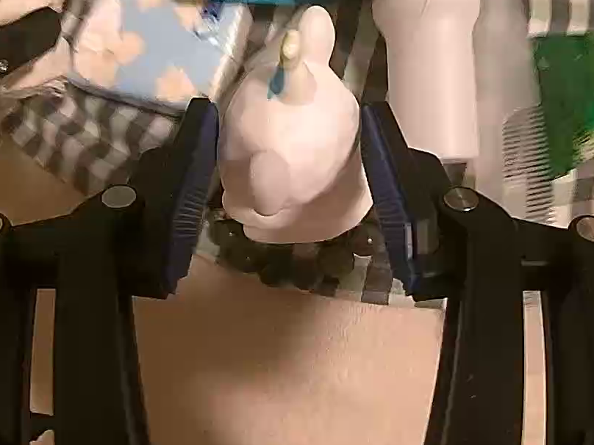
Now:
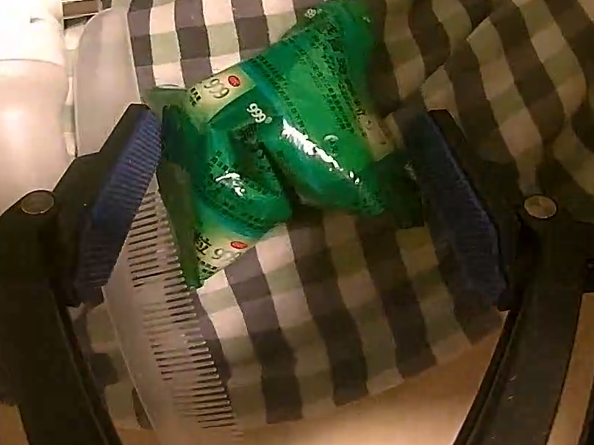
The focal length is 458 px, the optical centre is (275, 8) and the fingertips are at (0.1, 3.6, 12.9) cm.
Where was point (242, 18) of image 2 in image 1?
[593, 2]
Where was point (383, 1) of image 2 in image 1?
out of view
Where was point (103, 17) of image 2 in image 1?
out of view
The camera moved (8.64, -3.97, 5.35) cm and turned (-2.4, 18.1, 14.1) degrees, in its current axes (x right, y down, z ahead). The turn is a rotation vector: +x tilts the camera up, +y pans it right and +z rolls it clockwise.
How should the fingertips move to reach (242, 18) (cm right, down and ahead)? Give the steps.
Same point in image 1: (593, 2)
Lens distortion: too large to triangulate
Depth ~ 14.6 cm
Right of the camera = (x - centre x) * depth / focal length = (242 - 275) * 14.6 / 458 = -1.1 cm
Down from the camera = (y - centre y) * depth / focal length = (18 - 8) * 14.6 / 458 = 0.3 cm
From the fingertips = (right, down, depth) - fingertips = (-1.1, 0.3, 14.6) - (0.1, 3.6, 12.9) = (-1.2, -3.3, 1.7) cm
Would closing now pinch that exact spot? no
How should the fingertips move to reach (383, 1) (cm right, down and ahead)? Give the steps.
Same point in image 1: out of view, so can't triangulate
Depth ~ 14.0 cm
Right of the camera = (x - centre x) * depth / focal length = (383 - 275) * 14.0 / 458 = 3.3 cm
Down from the camera = (y - centre y) * depth / focal length = (1 - 8) * 14.0 / 458 = -0.2 cm
From the fingertips = (right, down, depth) - fingertips = (3.3, -0.2, 14.0) - (0.1, 3.6, 12.9) = (3.2, -3.8, 1.1) cm
Would closing now pinch that exact spot? no
